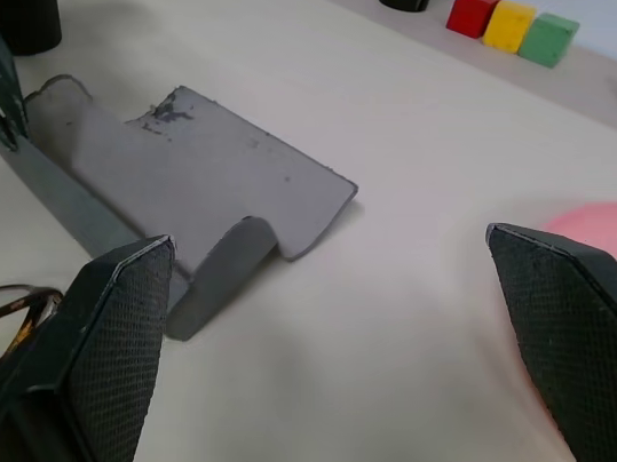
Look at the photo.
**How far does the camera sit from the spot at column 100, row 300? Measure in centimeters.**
6.6 centimeters.

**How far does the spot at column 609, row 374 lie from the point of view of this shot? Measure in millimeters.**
66 millimeters.

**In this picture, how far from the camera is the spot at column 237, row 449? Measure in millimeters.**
159 millimeters.

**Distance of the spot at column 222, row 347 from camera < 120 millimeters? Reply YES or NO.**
NO.

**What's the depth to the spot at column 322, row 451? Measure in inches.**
6.5 inches.

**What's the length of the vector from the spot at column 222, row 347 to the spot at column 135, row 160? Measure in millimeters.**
127 millimeters.

